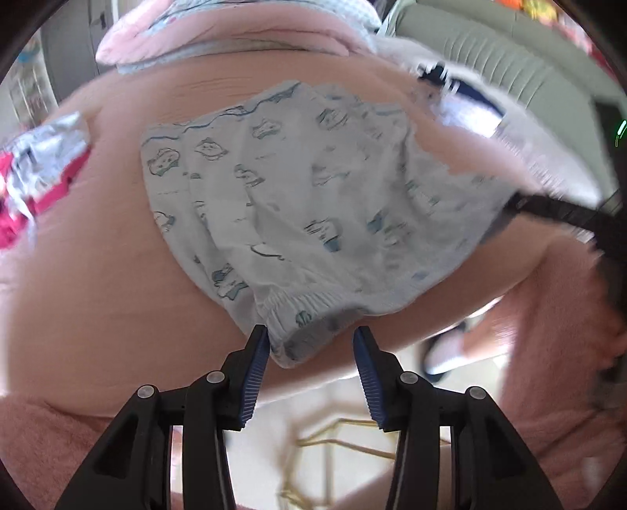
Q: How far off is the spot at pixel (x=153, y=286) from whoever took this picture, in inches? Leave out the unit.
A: 6.5
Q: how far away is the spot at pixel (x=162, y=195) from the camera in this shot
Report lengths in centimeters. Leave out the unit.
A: 20.4
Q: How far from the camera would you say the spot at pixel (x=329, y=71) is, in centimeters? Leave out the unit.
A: 43.1
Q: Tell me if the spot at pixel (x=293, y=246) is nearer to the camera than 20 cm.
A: Yes.
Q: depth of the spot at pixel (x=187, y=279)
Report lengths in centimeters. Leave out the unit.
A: 17.2
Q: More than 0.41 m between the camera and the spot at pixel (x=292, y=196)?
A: No.
